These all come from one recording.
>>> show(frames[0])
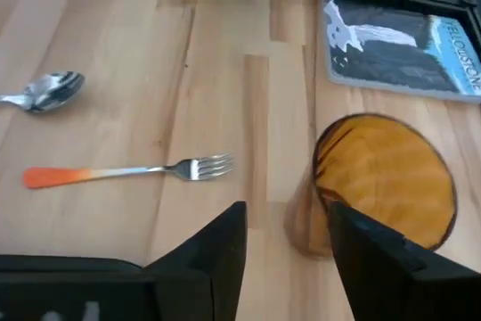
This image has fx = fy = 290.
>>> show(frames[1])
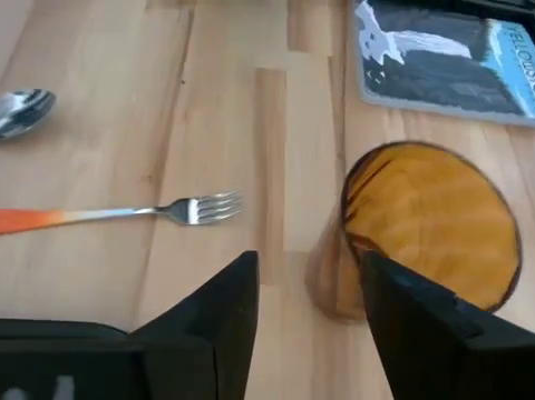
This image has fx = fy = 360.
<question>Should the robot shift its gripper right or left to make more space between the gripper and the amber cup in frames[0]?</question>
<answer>Left</answer>
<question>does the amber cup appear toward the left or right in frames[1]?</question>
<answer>Right</answer>
